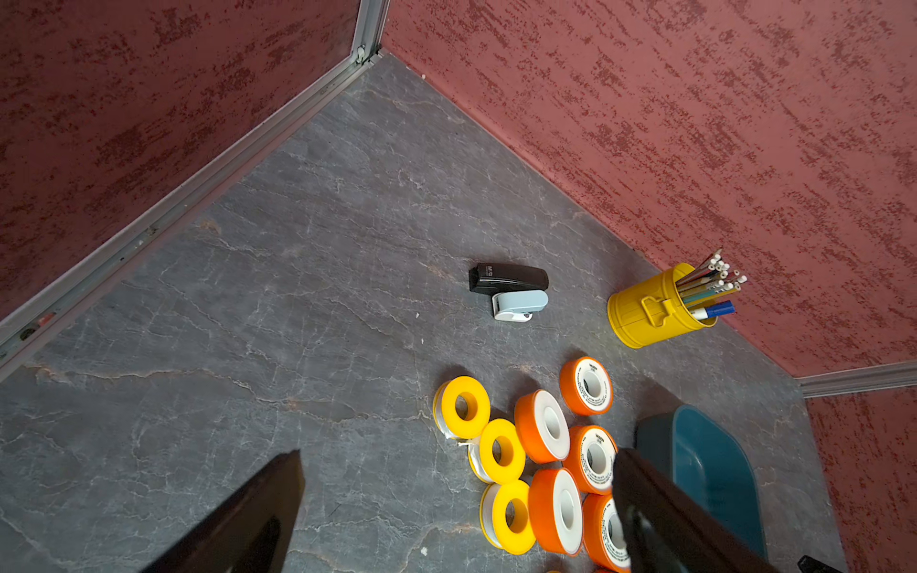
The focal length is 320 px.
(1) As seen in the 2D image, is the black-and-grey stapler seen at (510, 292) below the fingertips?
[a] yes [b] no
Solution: b
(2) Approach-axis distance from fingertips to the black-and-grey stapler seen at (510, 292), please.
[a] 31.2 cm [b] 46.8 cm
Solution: a
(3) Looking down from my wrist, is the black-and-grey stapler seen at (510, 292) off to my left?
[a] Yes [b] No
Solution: b
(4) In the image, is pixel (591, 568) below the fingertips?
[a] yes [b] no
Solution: a
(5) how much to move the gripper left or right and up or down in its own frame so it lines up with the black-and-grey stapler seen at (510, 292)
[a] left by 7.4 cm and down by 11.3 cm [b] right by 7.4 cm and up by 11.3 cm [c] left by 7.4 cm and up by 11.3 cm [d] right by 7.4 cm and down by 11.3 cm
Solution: d
